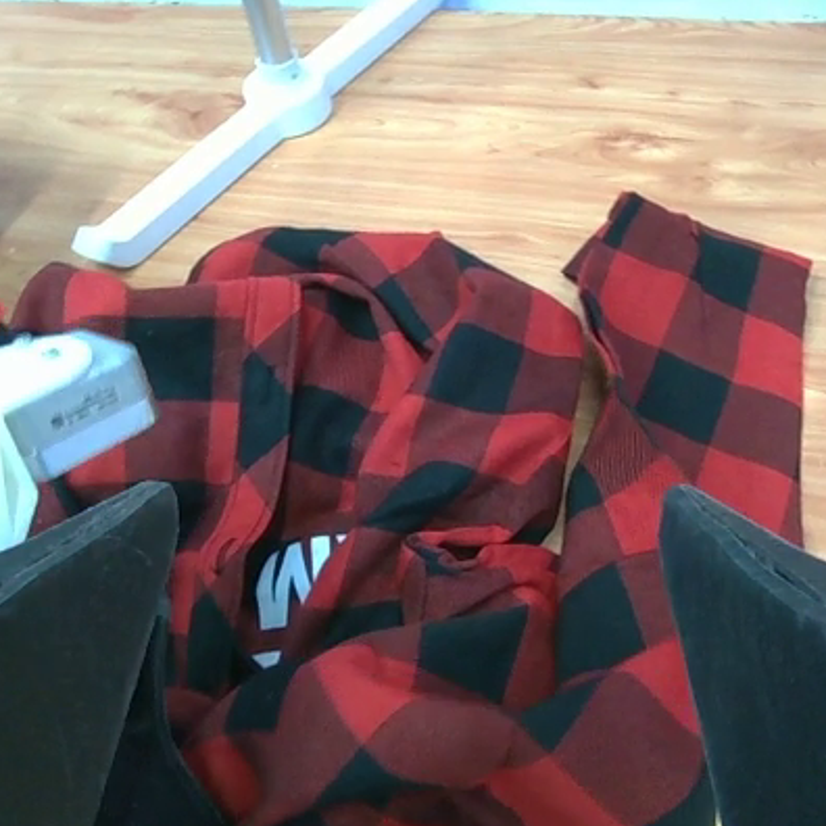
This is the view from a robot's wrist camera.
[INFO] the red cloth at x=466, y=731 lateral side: right
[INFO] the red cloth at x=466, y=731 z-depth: 246 mm
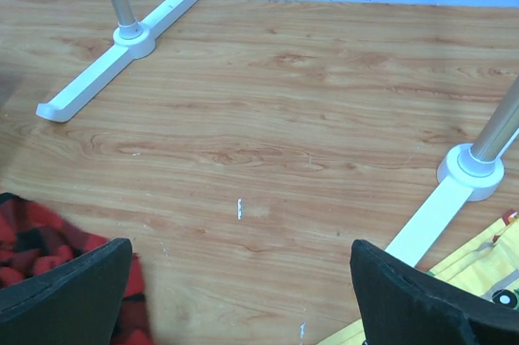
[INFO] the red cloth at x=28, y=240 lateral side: left
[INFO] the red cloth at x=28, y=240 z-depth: 363 mm
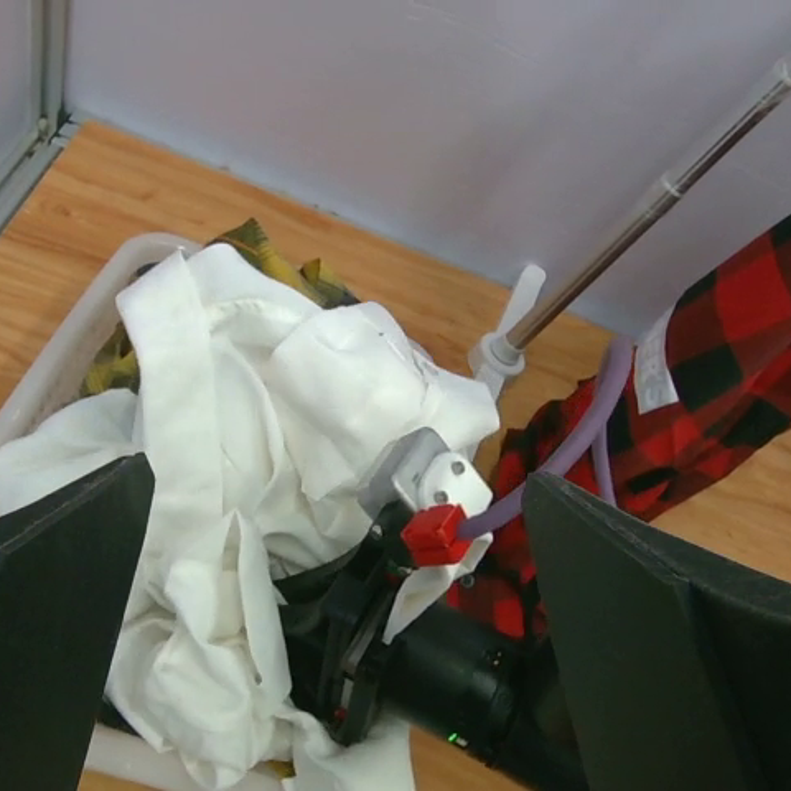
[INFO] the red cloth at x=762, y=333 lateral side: right
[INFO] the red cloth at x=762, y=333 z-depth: 349 mm
